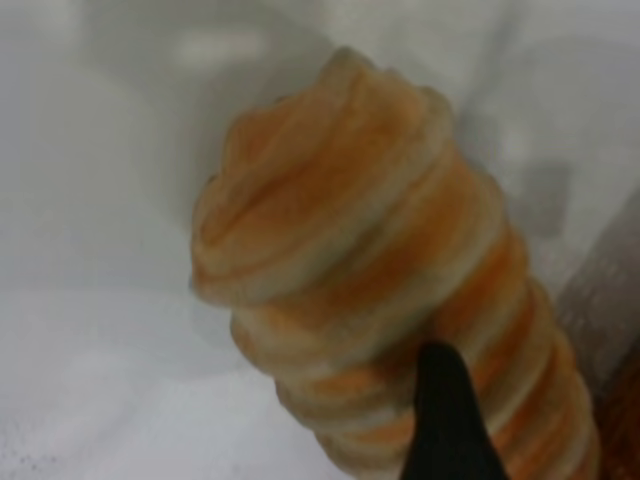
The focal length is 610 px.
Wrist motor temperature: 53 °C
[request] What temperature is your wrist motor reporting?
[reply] 53 °C
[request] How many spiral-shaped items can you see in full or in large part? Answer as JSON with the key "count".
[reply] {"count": 1}
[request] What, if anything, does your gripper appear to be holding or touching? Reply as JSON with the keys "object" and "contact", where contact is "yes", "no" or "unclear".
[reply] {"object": "spiral-ridged, golden-brown item", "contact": "unclear"}
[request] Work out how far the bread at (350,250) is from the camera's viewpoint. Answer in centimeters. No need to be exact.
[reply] 10 cm
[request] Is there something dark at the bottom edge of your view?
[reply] Yes, there is.
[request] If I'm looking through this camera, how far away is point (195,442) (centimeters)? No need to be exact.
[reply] 13 cm
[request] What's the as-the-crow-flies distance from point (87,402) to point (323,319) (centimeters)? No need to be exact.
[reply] 5 cm
